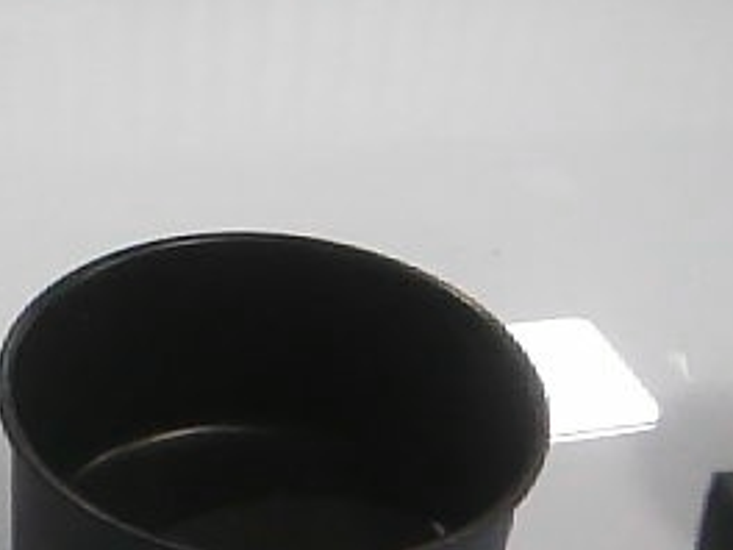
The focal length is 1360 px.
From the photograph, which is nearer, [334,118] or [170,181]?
[170,181]

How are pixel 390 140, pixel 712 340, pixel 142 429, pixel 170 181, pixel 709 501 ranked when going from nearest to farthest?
pixel 709 501 → pixel 142 429 → pixel 712 340 → pixel 170 181 → pixel 390 140

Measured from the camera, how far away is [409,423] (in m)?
0.492

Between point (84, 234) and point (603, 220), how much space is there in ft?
0.885

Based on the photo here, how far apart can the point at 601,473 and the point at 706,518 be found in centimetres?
43.7

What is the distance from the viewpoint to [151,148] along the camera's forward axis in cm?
72.7

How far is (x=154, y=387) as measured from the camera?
19.88 inches

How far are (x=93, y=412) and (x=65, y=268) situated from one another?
145mm

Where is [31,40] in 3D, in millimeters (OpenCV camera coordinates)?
(-206, -145, 826)

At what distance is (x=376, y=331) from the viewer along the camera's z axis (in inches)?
19.23

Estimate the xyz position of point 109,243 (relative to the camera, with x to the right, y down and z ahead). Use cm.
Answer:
(-12.2, -1.5, 64.0)

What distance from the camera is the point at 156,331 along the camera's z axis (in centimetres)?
49.3

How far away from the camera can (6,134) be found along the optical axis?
2.356 ft

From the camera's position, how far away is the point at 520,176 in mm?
751

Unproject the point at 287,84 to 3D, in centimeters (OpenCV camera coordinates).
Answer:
(-4.8, -11.5, 81.6)

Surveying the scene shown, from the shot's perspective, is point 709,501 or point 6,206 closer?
point 709,501

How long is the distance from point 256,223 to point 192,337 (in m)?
0.179

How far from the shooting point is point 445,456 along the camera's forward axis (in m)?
0.482

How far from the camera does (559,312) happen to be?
0.635 metres

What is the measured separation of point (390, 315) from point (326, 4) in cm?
49.6

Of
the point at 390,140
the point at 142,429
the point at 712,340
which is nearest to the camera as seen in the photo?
the point at 142,429

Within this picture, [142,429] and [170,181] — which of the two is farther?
[170,181]

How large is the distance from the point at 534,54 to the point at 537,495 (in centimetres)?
45.1
